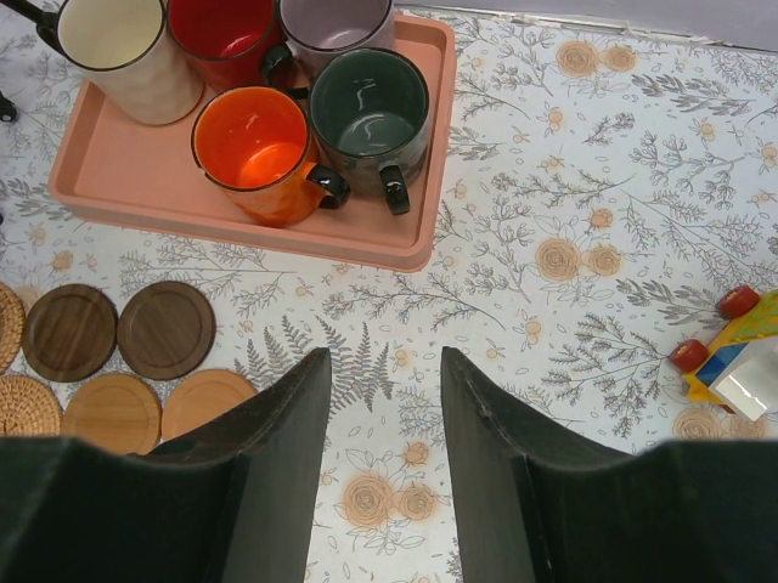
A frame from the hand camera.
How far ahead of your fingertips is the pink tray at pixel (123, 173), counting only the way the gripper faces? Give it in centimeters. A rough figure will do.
29 cm
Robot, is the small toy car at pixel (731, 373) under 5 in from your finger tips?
No
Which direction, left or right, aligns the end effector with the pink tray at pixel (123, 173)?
Left
